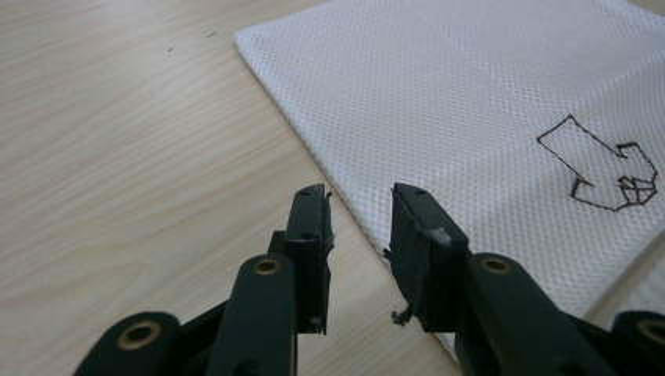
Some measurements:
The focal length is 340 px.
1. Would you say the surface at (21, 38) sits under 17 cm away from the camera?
No
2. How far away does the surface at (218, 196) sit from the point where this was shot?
Roughly 19.0 cm
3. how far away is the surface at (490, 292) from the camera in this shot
Roughly 6.0 cm
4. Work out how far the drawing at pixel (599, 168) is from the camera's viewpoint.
Roughly 20.0 cm
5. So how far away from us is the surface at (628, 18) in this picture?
Roughly 27.4 cm
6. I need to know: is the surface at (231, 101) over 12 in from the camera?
No
